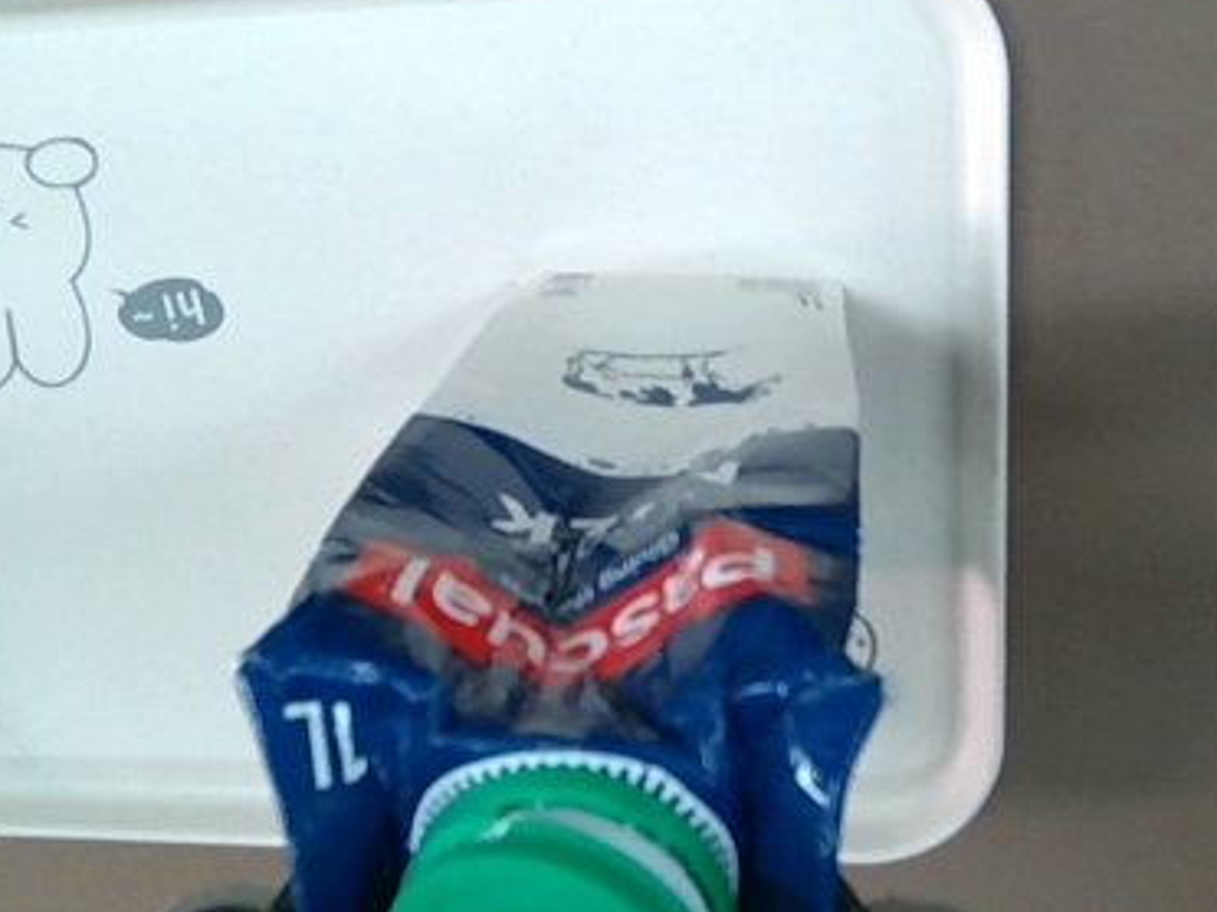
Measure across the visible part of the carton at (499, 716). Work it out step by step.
Physical span ≈ 5.5 cm
Opposite edges: (250, 716), (877, 716)
Apparent span = 877 - 250 = 627 px
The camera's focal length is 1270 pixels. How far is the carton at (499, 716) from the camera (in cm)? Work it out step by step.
Distance from the camera = focal length * physical span / apparent span = 1270 * 5.5 / 627 = 11.1 cm
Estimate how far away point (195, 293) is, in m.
0.313
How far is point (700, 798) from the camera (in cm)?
10.8
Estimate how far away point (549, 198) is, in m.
0.296
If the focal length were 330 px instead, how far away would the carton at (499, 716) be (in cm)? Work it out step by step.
Distance from the camera = focal length * physical span / apparent span = 330 * 5.5 / 627 = 2.9 cm
